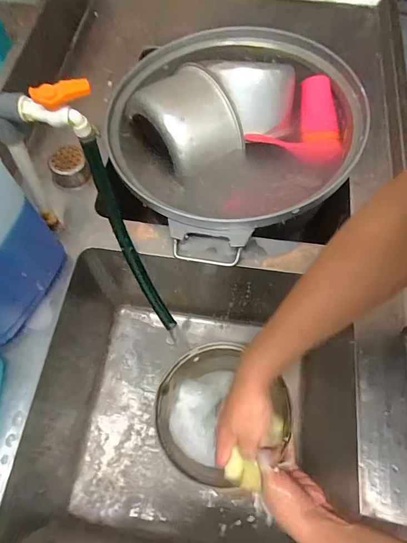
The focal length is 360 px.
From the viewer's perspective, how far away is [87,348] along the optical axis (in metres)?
0.798

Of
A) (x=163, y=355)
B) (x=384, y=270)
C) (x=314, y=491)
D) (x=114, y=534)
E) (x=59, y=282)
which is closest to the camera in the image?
(x=384, y=270)

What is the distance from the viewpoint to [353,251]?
14.71 inches

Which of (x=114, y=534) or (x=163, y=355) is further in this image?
(x=163, y=355)

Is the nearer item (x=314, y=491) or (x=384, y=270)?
(x=384, y=270)

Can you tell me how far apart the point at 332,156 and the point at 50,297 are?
0.553 meters

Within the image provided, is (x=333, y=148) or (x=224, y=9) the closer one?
(x=333, y=148)

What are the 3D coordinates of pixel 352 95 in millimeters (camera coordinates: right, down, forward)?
(285, -336, 686)

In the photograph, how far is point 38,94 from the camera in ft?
1.265

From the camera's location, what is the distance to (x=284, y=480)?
0.454m

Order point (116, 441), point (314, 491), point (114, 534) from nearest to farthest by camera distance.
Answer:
point (314, 491), point (114, 534), point (116, 441)

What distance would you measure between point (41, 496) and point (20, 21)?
1.030m

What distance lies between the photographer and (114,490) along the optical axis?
70.9 centimetres

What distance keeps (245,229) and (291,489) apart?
364mm

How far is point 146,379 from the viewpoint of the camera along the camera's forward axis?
809 millimetres

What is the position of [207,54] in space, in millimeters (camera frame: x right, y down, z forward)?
(9, -468, 774)

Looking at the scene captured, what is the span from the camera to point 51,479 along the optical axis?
0.739 m

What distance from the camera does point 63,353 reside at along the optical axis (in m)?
0.765

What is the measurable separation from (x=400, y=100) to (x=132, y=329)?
720 mm

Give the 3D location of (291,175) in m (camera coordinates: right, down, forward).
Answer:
(0.161, -0.176, 0.655)

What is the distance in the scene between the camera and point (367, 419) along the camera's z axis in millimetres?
503

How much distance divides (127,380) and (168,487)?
23.1 cm

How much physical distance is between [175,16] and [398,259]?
3.436 ft
